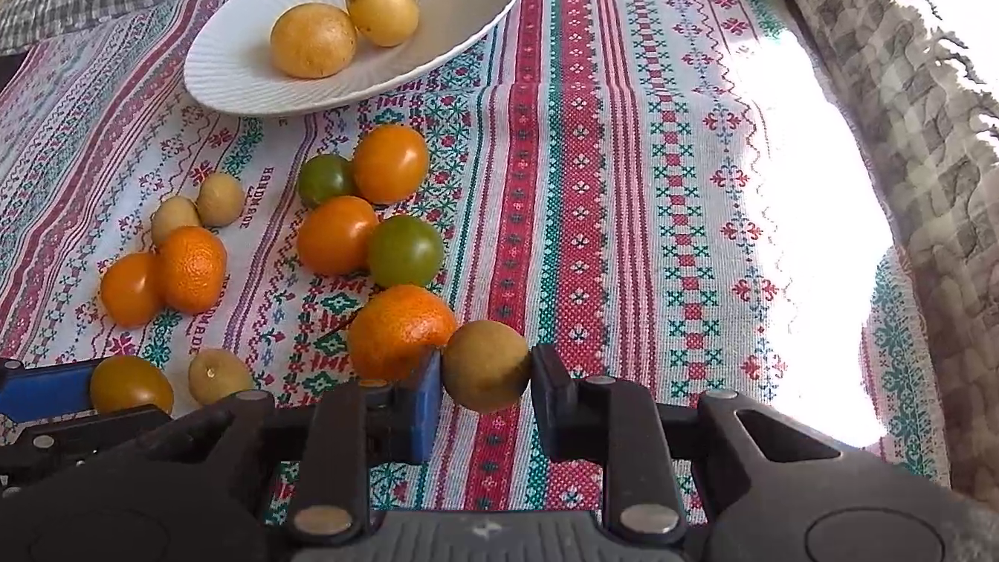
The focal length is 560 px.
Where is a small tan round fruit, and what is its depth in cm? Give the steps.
Pixel: (486, 365)
Edges: (483, 319), (489, 413)
Span in pixels = sqrt((489 - 483)^2 + (413 - 319)^2) = 94 px
Physical span ≈ 2.5 cm
Depth = focal length * physical span / span in pixels = 560 * 2.5 / 94 = 14.9 cm
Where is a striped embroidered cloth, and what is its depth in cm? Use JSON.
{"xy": [638, 172], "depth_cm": 23.5}
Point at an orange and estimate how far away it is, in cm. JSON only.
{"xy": [401, 331], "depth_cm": 17.0}
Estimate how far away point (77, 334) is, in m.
0.222
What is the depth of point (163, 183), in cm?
28.4
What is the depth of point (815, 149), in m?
0.220
